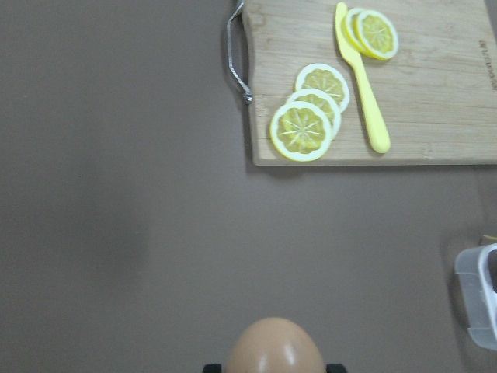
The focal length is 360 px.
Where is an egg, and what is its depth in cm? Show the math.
Pixel: (273, 345)
Endpoints: (234, 345), (315, 345)
Apparent span = 315 - 234 = 81 px
Physical span: about 3.6 cm
Depth = focal length * physical span / apparent span = 360 * 3.6 / 81 = 16.0 cm
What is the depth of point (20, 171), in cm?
27.9
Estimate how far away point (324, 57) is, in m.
0.369
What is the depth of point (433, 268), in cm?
36.1
